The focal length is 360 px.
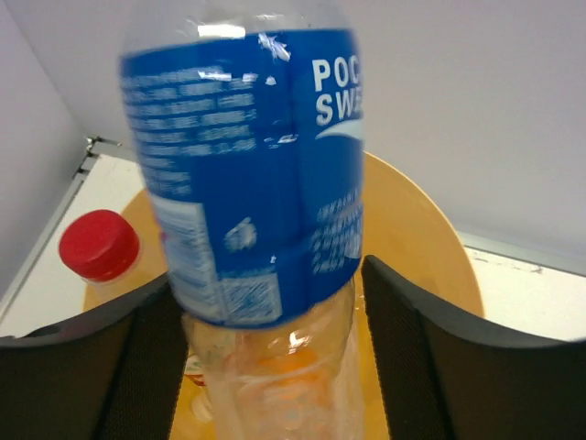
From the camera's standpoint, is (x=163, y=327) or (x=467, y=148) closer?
(x=163, y=327)

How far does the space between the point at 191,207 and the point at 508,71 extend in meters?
0.33

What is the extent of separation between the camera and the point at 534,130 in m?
0.35

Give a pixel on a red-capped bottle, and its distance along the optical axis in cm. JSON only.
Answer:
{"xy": [98, 245], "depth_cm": 15.3}

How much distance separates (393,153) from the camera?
0.43 metres

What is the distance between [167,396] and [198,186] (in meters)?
0.07

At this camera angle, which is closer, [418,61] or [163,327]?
[163,327]

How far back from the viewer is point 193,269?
0.320ft

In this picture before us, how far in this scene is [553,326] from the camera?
47.4cm

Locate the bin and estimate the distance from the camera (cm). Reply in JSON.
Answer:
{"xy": [439, 239], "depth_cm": 24.3}

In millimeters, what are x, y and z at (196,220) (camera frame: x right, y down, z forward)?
(-26, -1, 90)

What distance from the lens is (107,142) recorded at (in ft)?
1.74

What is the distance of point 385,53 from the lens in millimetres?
317

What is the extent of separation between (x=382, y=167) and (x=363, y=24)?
0.446 feet

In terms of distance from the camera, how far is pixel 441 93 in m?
0.34

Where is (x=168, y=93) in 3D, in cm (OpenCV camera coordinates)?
(-2.9, -2.9, 7.9)

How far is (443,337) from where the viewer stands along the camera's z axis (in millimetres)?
77

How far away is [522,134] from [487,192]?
10.3 centimetres

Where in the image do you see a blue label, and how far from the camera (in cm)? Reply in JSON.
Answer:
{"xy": [246, 165], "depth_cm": 8.4}
